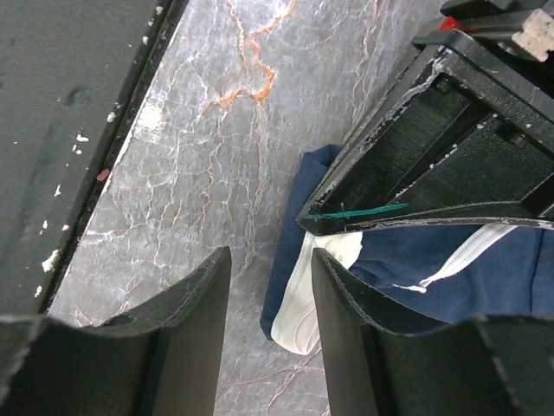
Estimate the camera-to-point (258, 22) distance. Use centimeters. 12.9
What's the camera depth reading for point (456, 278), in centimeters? 18.1
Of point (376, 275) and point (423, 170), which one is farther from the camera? point (376, 275)
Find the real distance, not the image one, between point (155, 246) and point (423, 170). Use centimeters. 11.9
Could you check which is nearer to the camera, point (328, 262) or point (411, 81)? point (411, 81)
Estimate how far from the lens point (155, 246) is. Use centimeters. 15.8
